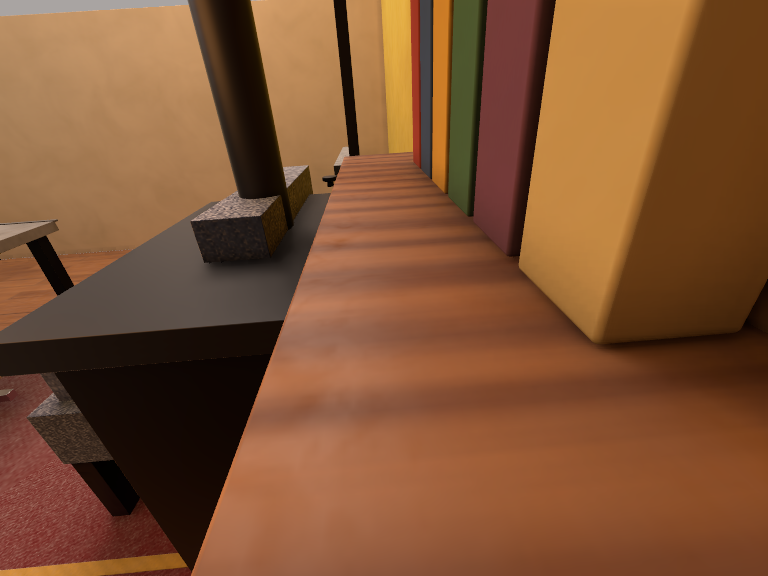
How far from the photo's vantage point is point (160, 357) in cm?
50.7

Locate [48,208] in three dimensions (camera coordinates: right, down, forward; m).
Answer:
(-3.365, -0.797, 3.365)

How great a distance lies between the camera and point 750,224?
0.363 ft

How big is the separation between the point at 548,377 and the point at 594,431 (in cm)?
2.3

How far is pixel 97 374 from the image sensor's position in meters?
0.565

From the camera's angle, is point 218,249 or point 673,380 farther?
point 218,249

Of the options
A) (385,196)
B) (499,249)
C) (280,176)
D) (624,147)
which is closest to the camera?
(624,147)

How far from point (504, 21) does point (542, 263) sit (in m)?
0.138

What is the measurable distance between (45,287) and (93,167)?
3.958 ft

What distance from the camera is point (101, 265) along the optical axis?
10.643 feet

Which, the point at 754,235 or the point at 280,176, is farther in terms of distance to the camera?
the point at 280,176

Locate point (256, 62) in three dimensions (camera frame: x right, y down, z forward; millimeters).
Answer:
(-269, -476, 708)

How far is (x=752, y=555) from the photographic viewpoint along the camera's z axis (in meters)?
0.071

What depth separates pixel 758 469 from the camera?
0.285 feet

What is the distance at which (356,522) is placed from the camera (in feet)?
0.267

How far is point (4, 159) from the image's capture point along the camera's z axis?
10.293 ft

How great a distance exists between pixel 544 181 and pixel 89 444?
1.321 metres

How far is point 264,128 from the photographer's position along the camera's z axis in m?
0.755

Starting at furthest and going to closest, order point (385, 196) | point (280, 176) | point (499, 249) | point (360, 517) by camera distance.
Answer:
point (280, 176)
point (385, 196)
point (499, 249)
point (360, 517)

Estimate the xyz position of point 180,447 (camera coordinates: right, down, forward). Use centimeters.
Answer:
(-40.0, 31.3, 65.9)

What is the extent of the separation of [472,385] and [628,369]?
0.187 feet

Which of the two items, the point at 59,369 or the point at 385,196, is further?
the point at 59,369

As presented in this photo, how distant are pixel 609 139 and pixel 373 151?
11.273ft
